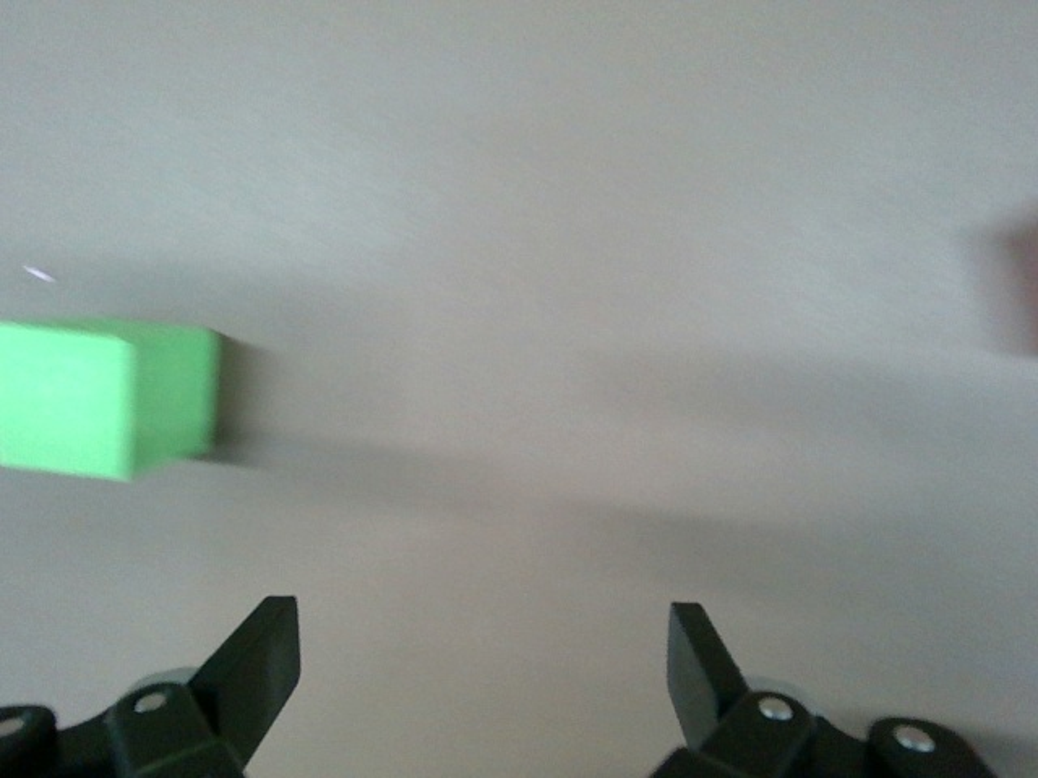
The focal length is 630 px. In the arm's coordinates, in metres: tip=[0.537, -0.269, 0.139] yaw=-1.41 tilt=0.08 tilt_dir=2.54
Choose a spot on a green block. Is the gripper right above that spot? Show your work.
Green block: at (106, 397)
Spot straight below the gripper: (520, 479)
Gap right in the image: about -0.160 m
Gap up in the image: about 0.051 m
Image right, in the arm's axes = (cos(yaw), sin(yaw)) = (cos(-1.41), sin(-1.41)) = (0.160, -0.987)
Image up, in the arm's axes = (-sin(yaw), cos(yaw)) = (0.987, 0.160)
Move = gap right * image right + gap up * image up = -0.160 * (0.160, -0.987) + 0.051 * (0.987, 0.160) = (0.025, 0.166) m
Target = tip + move = (0.537, -0.269) + (0.025, 0.166) = (0.562, -0.103) m
Length of the move = sqrt(0.025^2 + 0.166^2) = 0.168 m
Lined up (within 0.02 m)? 0.168 >= 0.02, so no
